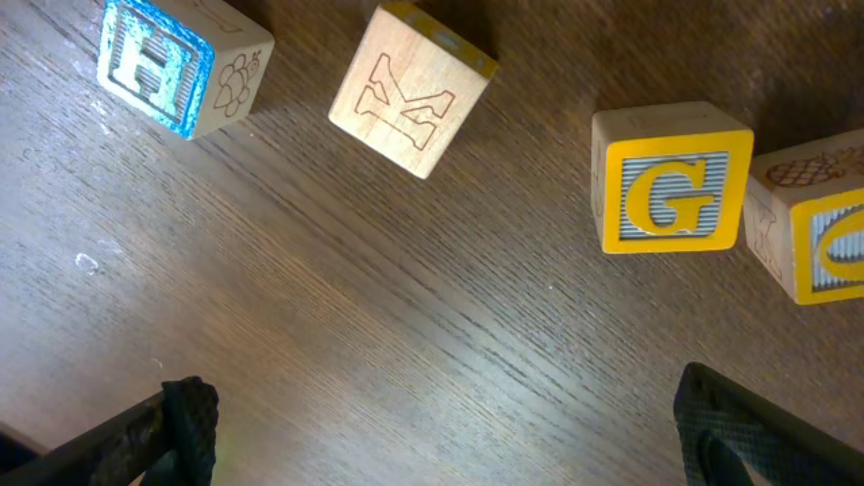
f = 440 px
Quick one: fingertip distance to the block at pixel 419,76? 7.4 cm
Quick one: fingertip distance to the cube at pixel 672,149? 7.9 cm
